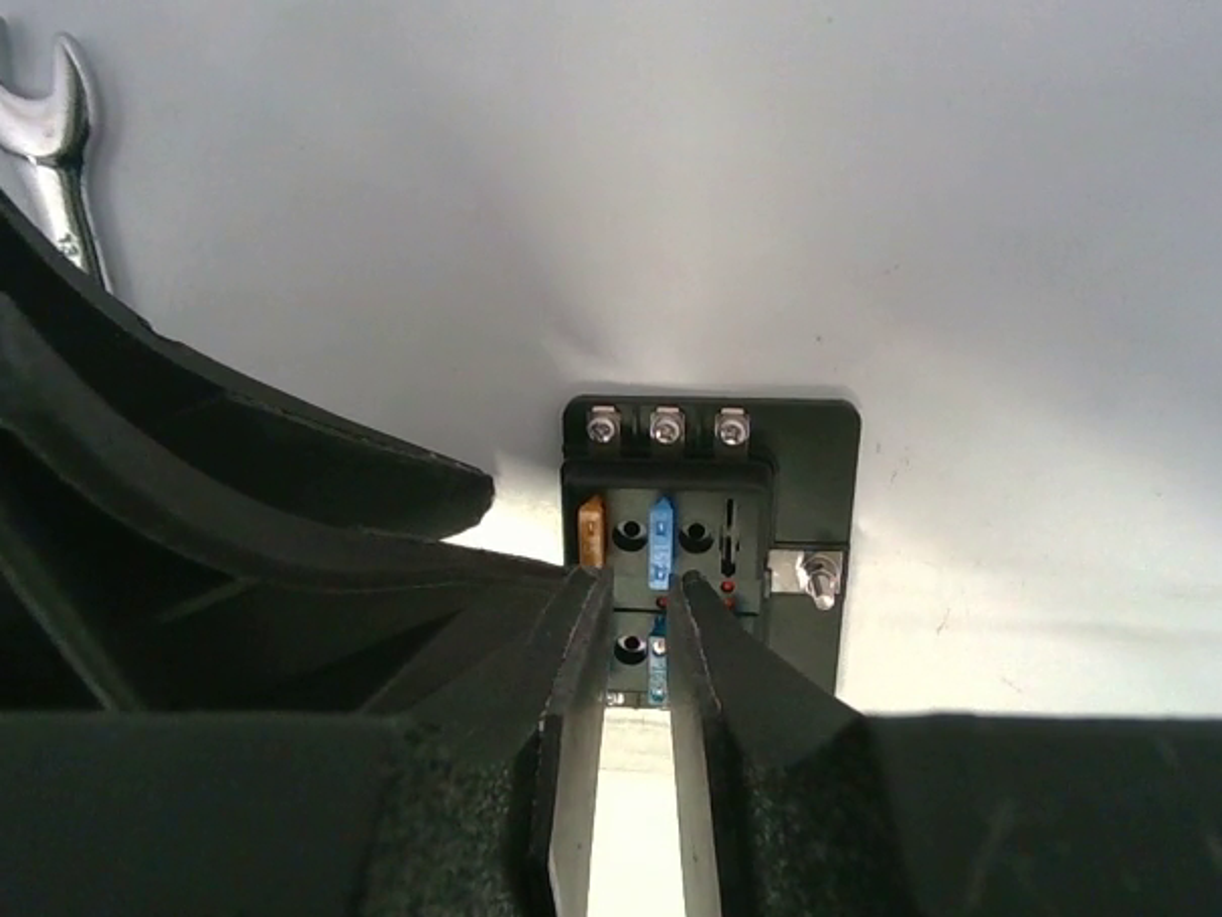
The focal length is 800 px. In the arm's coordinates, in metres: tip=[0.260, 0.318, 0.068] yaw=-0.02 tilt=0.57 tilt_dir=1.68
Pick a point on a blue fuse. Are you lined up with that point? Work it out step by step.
Blue fuse: at (661, 514)
Spot straight below the gripper: (639, 522)
Gap right in the image ≈ 0.005 m
Gap up in the image ≈ 0.004 m
Image right, in the arm's axes = (cos(yaw), sin(yaw)) = (cos(-0.02), sin(-0.02)) = (1.000, -0.020)
Image up, in the arm's axes = (-sin(yaw), cos(yaw)) = (0.020, 1.000)
Move = gap right × image right + gap up × image up = 0.005 × (1.000, -0.020) + 0.004 × (0.020, 1.000) = (0.005, 0.004) m
Goal = tip + move = (0.260, 0.318) + (0.005, 0.004) = (0.265, 0.322) m
Distance to move = √(0.005² + 0.004²) = 0.006 m
Lined up (within 0.02 m)? 0.006 < 0.02, so yes
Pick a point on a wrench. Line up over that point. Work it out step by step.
Wrench: at (47, 130)
Spot straight below the gripper: (639, 522)
Gap right in the image ≈ -0.134 m
Gap up in the image ≈ 0.086 m
Image right, in the arm's axes = (cos(yaw), sin(yaw)) = (cos(-0.02), sin(-0.02)) = (1.000, -0.020)
Image up, in the arm's axes = (-sin(yaw), cos(yaw)) = (0.020, 1.000)
Move = gap right × image right + gap up × image up = -0.134 × (1.000, -0.020) + 0.086 × (0.020, 1.000) = (-0.132, 0.089) m
Goal = tip + move = (0.260, 0.318) + (-0.132, 0.089) = (0.128, 0.407) m
Distance to move = √((-0.132)² + 0.089²) = 0.159 m
Lined up to begin with (within 0.02 m)? 0.159 ≥ 0.02, so no
